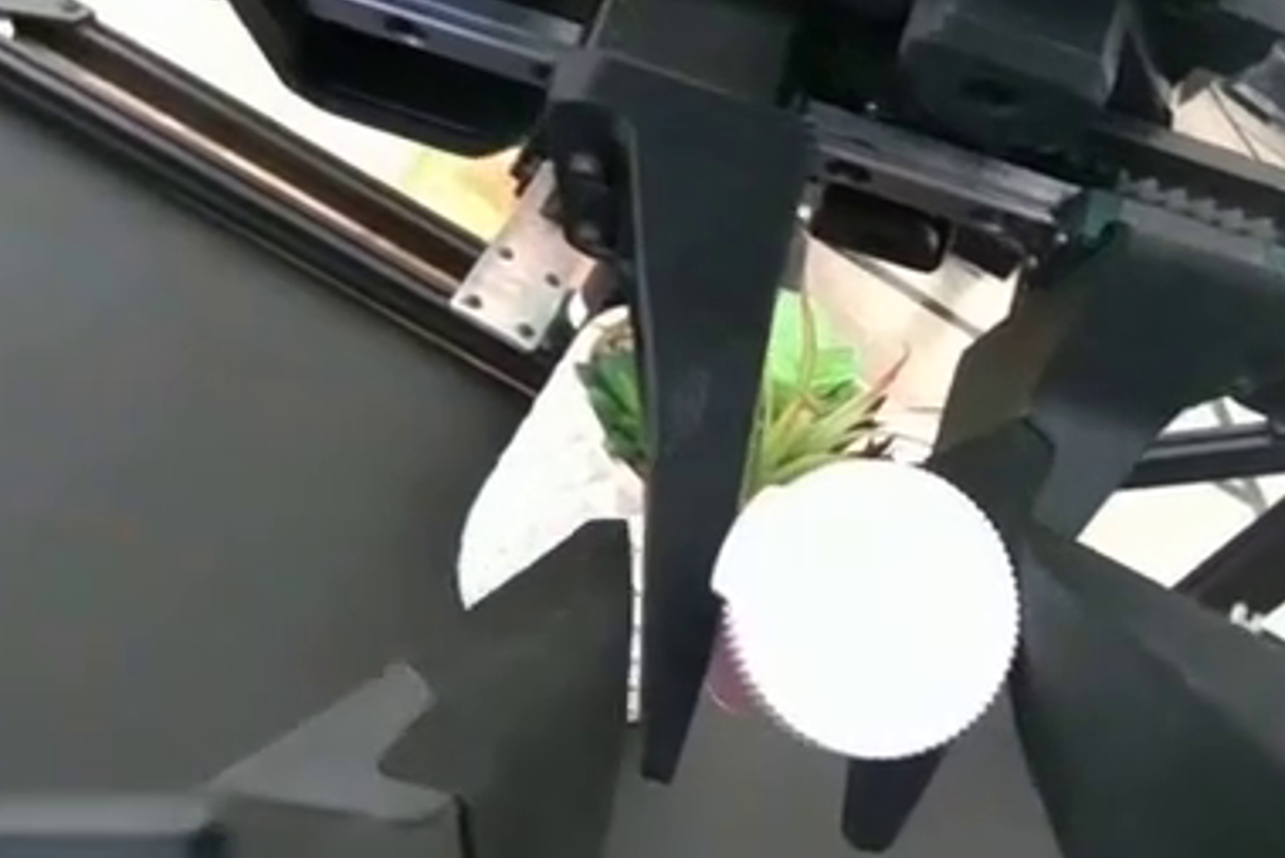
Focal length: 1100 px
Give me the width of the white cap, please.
2.6 centimeters
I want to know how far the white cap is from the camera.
9.8 centimeters
